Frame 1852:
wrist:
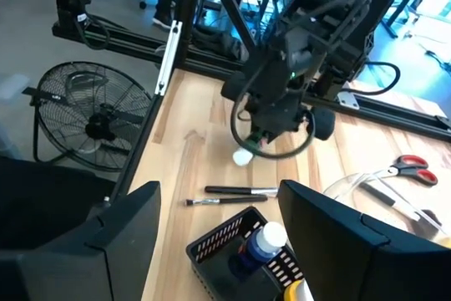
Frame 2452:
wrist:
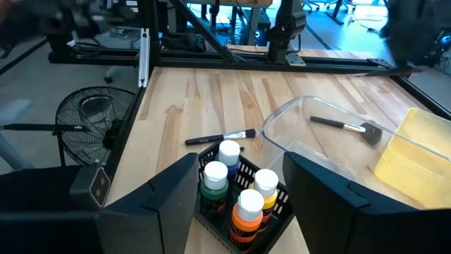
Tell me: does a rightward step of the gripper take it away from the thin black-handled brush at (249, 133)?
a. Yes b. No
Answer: b. No
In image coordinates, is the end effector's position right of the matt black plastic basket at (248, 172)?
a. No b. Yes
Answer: a. No
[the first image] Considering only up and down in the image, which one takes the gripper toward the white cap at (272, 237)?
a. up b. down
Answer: b. down
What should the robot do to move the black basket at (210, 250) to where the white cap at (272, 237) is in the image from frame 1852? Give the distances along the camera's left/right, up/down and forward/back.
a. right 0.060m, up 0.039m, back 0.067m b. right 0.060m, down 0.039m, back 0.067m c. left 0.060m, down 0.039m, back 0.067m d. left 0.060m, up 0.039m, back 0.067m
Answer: a. right 0.060m, up 0.039m, back 0.067m
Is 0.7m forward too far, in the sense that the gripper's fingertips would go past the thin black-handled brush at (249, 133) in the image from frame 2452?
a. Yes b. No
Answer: a. Yes
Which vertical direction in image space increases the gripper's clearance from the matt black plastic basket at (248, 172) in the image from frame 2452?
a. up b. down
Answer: a. up
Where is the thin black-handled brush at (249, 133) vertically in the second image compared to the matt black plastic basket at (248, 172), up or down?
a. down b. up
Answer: b. up
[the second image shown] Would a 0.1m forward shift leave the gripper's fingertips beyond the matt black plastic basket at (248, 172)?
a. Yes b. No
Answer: b. No
